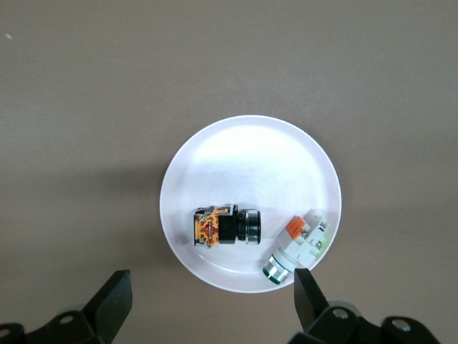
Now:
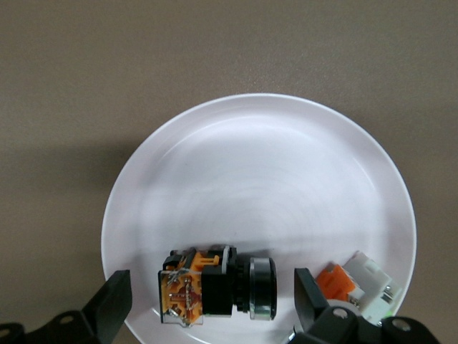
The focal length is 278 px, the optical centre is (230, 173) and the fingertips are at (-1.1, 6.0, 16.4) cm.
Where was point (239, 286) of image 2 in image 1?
[239, 224]
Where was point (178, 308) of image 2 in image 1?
[204, 237]
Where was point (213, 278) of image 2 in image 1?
[225, 217]
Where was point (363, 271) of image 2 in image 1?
[311, 218]
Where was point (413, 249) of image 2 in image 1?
[339, 204]
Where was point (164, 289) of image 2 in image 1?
[196, 224]
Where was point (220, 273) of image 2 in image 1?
[229, 215]
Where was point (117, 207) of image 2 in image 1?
[170, 180]
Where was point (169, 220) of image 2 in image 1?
[198, 188]
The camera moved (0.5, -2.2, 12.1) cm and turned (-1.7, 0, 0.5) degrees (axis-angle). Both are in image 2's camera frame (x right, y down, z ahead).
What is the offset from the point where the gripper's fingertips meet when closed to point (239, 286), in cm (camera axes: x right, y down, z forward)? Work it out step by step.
Same point in image 1: (239, 224)
Lens distortion: small
Without the rotation = (239, 224) rotated by (1.7, 0, -0.5) degrees = (239, 215)
Disparity in y = 215 - 286 = -71 px
Pixels from centre = 215 - 173 = 42 px
Depth = (focal length * move down - pixels from centre * move ahead) / disparity = (278 * (-2.2) - 42 * 12.1) / (-71) = (-611.6 - 508.2) / (-71) = -1119.8 / (-71) = 15.8 cm
Right of the camera = (x - centre x) * depth / focal length = (239 - 230) * 15.8 / 278 = 0.5 cm
Down from the camera = (y - centre y) * depth / focal length = (286 - 173) * 15.8 / 278 = 6.4 cm
From the fingertips = (right, down, depth) - fingertips = (0.5, 6.4, 15.8) - (-1.1, 6.0, 16.4) = (1.6, 0.4, -0.6) cm
If I closed now, would that point be between the fingertips? yes
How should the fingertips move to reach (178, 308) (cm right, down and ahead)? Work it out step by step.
Same point in image 1: (204, 237)
Lens distortion: small
Without the rotation = (204, 237) rotated by (1.7, 0, -0.5) degrees = (205, 229)
Disparity in y = 229 - 308 = -79 px
Pixels from centre = 229 - 173 = 56 px
Depth = (focal length * move down - pixels from centre * move ahead) / disparity = (278 * (-2.2) - 56 * 12.1) / (-79) = (-611.6 - 677.6) / (-79) = -1289.2 / (-79) = 16.3 cm
Right of the camera = (x - centre x) * depth / focal length = (178 - 230) * 16.3 / 278 = -3.0 cm
Down from the camera = (y - centre y) * depth / focal length = (308 - 173) * 16.3 / 278 = 7.9 cm
From the fingertips = (right, down, depth) - fingertips = (-3.0, 7.9, 16.3) - (-1.1, 6.0, 16.4) = (-1.9, 1.9, -0.1) cm
If I closed now, would that point be between the fingertips? no
